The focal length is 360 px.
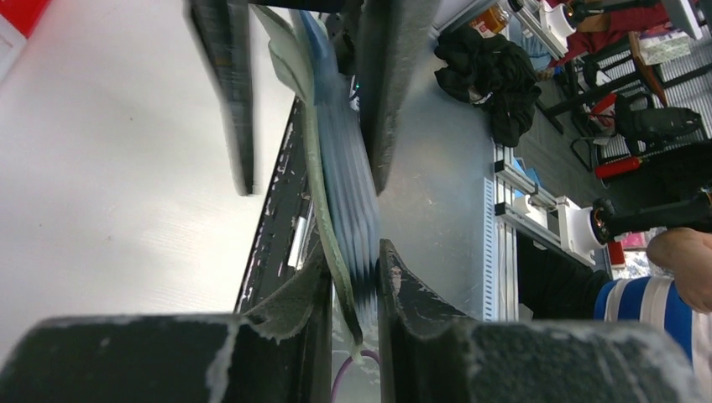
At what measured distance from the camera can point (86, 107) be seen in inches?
14.77

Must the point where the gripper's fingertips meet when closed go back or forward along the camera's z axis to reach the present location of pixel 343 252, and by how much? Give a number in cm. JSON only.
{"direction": "back", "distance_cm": 3.8}

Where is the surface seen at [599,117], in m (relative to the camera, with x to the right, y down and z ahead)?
(2.587, -0.931, 3.922)

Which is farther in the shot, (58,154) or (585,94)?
(585,94)

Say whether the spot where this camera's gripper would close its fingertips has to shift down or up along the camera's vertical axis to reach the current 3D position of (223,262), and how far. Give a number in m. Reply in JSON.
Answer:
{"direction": "down", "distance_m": 0.051}

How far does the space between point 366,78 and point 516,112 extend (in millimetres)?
870

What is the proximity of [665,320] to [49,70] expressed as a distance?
1.083 metres

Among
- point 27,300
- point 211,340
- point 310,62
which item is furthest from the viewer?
point 27,300

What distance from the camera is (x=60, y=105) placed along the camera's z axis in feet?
1.189

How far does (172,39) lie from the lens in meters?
0.452

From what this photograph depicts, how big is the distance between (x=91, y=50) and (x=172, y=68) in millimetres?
81

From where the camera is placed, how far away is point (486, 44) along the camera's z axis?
2.723 ft

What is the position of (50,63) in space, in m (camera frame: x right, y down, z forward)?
(-0.315, -0.141, 0.366)

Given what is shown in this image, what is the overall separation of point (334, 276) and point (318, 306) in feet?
0.059

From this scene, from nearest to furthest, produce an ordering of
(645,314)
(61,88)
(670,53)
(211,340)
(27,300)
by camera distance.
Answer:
(211,340), (27,300), (61,88), (645,314), (670,53)

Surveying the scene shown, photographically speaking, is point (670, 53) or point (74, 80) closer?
point (74, 80)

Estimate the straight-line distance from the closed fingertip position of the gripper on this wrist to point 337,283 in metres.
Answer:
0.047

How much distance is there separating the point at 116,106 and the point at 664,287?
1055 mm

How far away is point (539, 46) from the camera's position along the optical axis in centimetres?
134.0

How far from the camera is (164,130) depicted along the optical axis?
16.45 inches

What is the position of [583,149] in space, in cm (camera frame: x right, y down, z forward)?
(242.1, -58.5, 394.0)

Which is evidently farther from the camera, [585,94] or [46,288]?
[585,94]

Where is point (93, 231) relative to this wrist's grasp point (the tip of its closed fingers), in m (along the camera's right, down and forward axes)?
(-0.260, 0.009, 0.203)

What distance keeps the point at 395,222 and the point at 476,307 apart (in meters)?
0.243

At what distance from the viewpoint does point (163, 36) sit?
44.6cm

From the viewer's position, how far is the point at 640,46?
273.5cm

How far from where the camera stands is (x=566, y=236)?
0.923 m
